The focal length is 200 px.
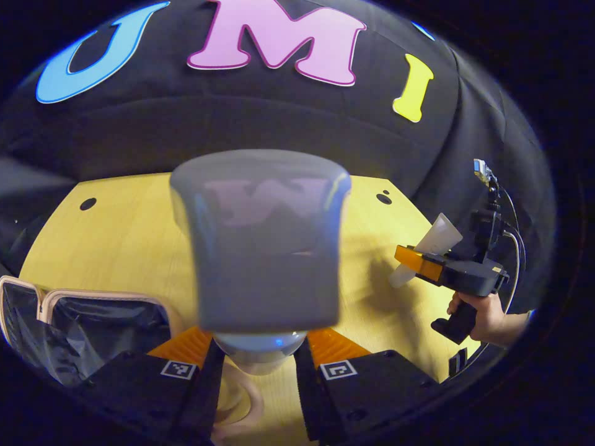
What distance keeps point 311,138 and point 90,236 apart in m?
0.53

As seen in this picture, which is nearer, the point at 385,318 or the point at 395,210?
the point at 385,318

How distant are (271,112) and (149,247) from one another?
0.37 metres

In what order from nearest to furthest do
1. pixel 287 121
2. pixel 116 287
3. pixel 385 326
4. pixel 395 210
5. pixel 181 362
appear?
pixel 181 362 < pixel 116 287 < pixel 385 326 < pixel 287 121 < pixel 395 210

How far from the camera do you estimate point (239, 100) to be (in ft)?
0.97

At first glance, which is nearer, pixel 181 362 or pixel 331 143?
pixel 181 362

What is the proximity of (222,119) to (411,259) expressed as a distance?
439 mm

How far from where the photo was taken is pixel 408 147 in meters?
0.55

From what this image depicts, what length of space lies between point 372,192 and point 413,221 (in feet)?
0.51

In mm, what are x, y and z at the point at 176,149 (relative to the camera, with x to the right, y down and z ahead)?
(-251, -185, 340)

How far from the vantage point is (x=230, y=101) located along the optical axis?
0.954 feet

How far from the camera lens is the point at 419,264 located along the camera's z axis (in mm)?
259

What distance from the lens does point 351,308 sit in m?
0.27

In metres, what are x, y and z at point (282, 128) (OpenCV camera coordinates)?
(-0.024, -0.228, 0.378)

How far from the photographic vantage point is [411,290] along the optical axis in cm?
33.4

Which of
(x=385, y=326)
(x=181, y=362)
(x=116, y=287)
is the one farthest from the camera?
(x=385, y=326)

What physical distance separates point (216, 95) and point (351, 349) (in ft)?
1.41

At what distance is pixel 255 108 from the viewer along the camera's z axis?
0.32 metres

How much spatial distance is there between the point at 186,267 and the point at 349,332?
263mm

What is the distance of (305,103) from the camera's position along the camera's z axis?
0.34 metres

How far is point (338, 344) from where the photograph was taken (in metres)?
0.10

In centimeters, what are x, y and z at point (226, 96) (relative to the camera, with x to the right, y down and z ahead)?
(-11.6, -26.9, 27.8)

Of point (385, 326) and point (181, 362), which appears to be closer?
point (181, 362)
